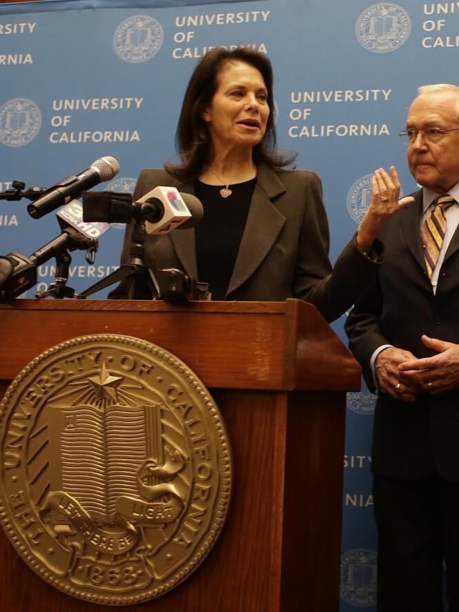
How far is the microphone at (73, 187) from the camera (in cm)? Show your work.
Edge pixels: (27, 211), (118, 161)
Actual size across the view: about 20.9 cm
Size in the image = sqrt((118 - 27)^2 + (211 - 161)^2) = 104 px
Focal length: about 830 px
Distance from the camera = focal length * actual size / size in the image = 830 * 20.9 / 104 = 166.8 cm
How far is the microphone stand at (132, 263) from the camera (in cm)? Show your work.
Edge pixels: (83, 199), (83, 299)
Actual size across the view: about 19.2 cm
Size in the image = 299 - 199 = 100 px
Distance from the camera = focal length * actual size / size in the image = 830 * 19.2 / 100 = 159.4 cm
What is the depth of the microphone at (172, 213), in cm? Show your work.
Edge pixels: (135, 201), (200, 201)
Actual size across the view: about 11.9 cm
Size in the image = 200 - 135 = 65 px
Distance from the camera = focal length * actual size / size in the image = 830 * 11.9 / 65 = 152.0 cm
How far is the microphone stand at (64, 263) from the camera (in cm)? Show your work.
Edge pixels: (74, 228), (37, 299)
Actual size across the view: about 16.2 cm
Size in the image = sqrt((74 - 37)^2 + (299 - 228)^2) = 80 px
Distance from the camera = focal length * actual size / size in the image = 830 * 16.2 / 80 = 168.1 cm
